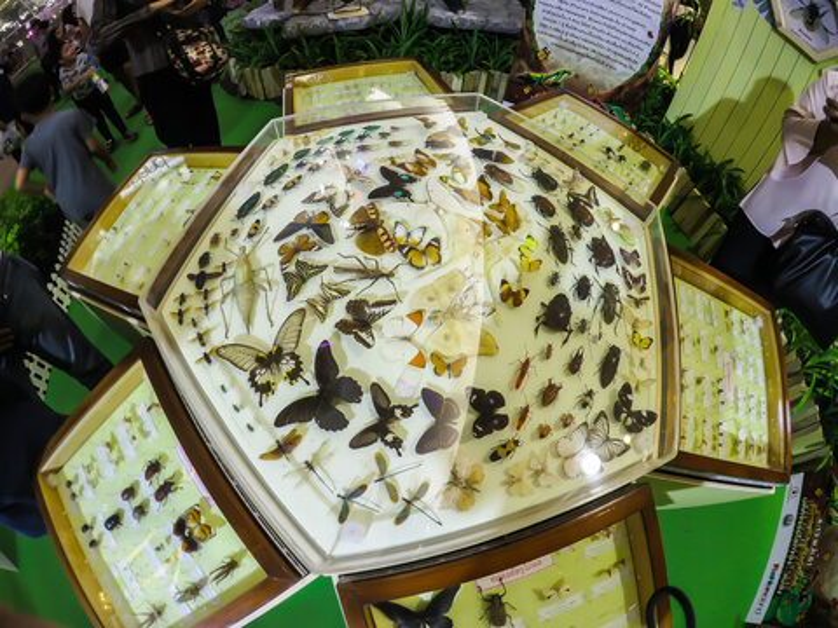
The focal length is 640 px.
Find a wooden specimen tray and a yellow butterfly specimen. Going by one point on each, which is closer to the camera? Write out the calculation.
Wooden specimen tray: pixel (728, 381), depth ≈ 127.3 cm
Yellow butterfly specimen: pixel (463, 484), depth ≈ 90.9 cm
Comparison: 90.9 < 127.3
Closer to the camera: yellow butterfly specimen
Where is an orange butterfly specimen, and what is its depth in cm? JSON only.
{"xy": [370, 231], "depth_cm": 99.9}
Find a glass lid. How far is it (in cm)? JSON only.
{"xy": [421, 332], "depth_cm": 92.7}
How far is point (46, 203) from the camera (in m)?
1.379
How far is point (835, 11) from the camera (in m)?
1.610
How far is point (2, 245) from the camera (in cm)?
130.7
